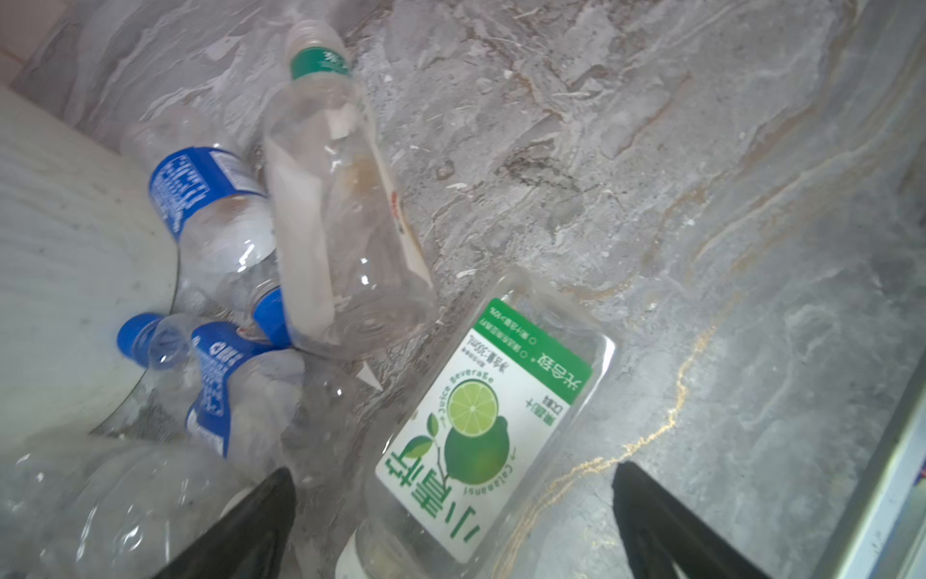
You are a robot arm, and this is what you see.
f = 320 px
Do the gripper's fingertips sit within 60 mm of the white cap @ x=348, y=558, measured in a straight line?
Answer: No
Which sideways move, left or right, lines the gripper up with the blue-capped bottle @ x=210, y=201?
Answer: Left
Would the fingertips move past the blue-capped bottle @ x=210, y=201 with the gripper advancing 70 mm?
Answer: No
